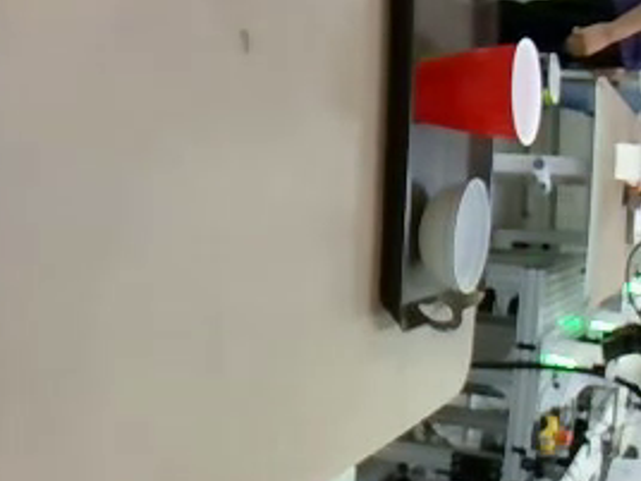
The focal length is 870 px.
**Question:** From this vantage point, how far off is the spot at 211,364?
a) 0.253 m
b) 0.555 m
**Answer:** b) 0.555 m

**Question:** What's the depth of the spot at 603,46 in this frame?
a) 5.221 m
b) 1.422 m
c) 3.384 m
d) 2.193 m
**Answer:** d) 2.193 m

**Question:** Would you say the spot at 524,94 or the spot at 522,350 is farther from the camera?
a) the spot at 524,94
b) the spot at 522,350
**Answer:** b) the spot at 522,350

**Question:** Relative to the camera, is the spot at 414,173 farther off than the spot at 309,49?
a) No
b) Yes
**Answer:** b) Yes

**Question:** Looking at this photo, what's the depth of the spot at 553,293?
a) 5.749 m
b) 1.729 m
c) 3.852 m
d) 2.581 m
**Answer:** d) 2.581 m

